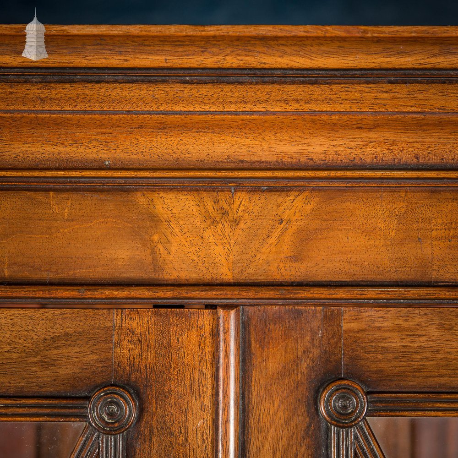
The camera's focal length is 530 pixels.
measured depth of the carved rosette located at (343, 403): 41 centimetres
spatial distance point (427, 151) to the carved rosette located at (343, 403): 21 centimetres
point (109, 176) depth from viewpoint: 41 centimetres
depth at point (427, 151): 41 centimetres
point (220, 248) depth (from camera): 42 centimetres
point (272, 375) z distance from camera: 42 centimetres
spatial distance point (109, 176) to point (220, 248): 10 centimetres
